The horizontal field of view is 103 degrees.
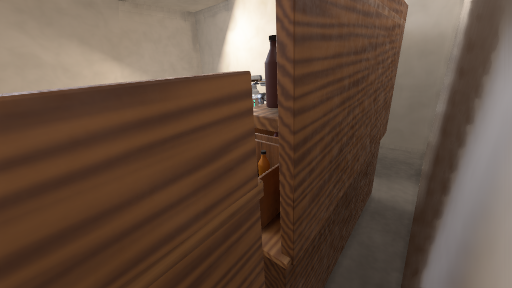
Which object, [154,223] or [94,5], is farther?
[94,5]

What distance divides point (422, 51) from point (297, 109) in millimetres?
3574

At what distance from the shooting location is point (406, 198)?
7.849ft

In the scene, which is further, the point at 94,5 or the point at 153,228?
the point at 94,5

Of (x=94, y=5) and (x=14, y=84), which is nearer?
(x=14, y=84)

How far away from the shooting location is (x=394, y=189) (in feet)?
8.417

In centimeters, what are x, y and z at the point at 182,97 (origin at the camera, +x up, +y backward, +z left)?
(7.4, -32.9, 11.7)

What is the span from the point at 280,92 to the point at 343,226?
1438mm

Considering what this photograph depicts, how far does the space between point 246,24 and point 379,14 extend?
14.170 ft

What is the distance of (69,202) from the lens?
0.800ft

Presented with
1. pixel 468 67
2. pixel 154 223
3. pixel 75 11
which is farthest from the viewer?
pixel 75 11

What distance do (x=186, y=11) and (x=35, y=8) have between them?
10.090 ft

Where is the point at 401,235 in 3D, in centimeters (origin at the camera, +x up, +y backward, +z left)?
(-84.6, -191.0, -134.5)

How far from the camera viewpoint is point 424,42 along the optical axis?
2992mm

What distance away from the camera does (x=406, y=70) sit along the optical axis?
3.222 meters

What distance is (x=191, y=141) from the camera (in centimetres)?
35.8

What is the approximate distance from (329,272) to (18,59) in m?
5.582

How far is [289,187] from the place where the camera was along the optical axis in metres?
0.721

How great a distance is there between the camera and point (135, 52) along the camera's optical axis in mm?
4869

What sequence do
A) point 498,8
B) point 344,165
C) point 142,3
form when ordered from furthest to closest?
point 142,3, point 344,165, point 498,8

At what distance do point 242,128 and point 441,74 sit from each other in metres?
3.834

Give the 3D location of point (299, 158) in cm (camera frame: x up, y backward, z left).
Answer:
(-4.9, -70.0, -14.7)

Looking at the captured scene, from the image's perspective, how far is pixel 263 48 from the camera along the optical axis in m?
4.726
